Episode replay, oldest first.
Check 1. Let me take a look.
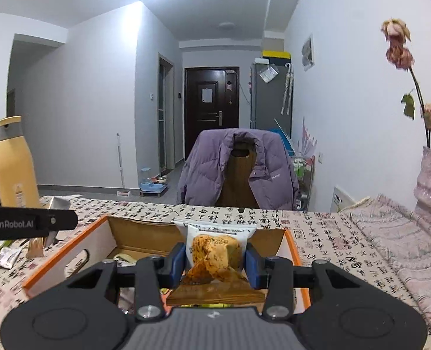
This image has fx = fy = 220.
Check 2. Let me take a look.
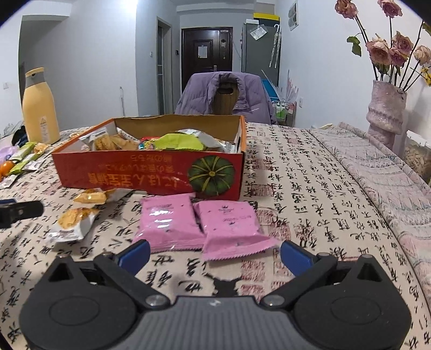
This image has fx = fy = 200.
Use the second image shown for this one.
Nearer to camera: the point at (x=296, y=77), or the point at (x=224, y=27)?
the point at (x=296, y=77)
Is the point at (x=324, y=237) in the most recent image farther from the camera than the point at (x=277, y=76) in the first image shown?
no
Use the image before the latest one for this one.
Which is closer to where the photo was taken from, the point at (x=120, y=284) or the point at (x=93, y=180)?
the point at (x=120, y=284)
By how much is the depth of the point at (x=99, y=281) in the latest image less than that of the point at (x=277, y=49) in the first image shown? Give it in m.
3.09 metres
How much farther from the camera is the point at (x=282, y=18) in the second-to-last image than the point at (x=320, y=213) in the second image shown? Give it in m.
2.27 metres
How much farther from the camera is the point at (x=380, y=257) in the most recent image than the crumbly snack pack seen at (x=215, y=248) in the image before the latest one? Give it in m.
0.06 metres
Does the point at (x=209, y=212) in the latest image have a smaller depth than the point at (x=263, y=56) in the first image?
yes
